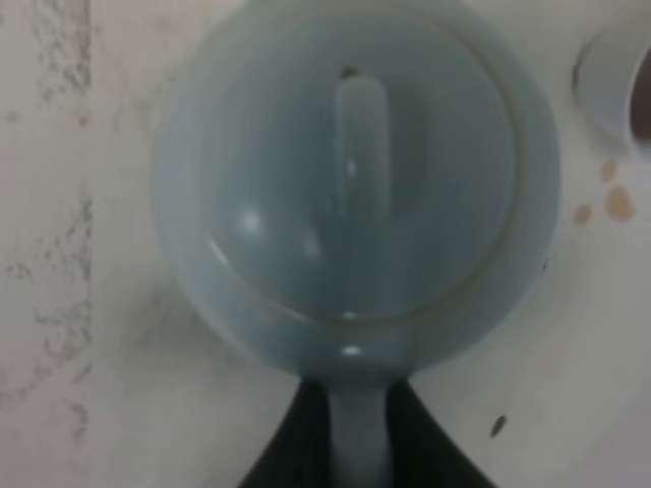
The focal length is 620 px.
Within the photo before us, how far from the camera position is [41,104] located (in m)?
0.172

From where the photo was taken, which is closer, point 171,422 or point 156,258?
point 156,258

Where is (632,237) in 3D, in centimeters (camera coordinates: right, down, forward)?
(14.3, -0.4, 29.5)

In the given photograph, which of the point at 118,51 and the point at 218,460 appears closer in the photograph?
the point at 118,51

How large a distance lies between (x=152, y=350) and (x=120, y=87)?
0.293 feet

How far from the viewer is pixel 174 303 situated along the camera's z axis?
0.694 feet

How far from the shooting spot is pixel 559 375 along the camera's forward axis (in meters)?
0.315

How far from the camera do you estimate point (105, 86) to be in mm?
177

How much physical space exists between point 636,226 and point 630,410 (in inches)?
4.84

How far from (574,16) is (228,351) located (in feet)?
0.581

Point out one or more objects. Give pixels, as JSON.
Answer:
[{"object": "blue porcelain teapot", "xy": [356, 183]}]

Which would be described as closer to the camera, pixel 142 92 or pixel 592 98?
pixel 142 92

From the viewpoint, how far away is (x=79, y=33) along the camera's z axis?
169mm

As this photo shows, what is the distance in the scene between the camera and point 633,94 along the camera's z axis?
0.213 metres

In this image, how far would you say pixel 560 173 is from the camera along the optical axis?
0.848 ft

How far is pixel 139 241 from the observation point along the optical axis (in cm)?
19.8

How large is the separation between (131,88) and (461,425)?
0.214m

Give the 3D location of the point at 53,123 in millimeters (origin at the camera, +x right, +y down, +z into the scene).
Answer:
(-77, -34, 175)
